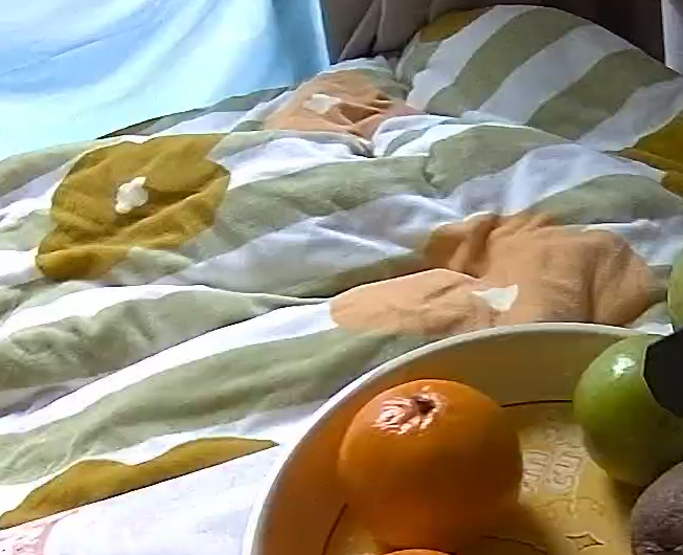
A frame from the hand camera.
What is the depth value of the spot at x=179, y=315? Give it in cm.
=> 74.5 centimeters.
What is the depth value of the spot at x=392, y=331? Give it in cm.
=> 64.2 centimeters.
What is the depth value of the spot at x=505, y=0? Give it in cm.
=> 120.2 centimeters.
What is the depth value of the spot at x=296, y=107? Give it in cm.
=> 109.9 centimeters.
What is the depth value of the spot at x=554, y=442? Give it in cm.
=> 28.6 centimeters.
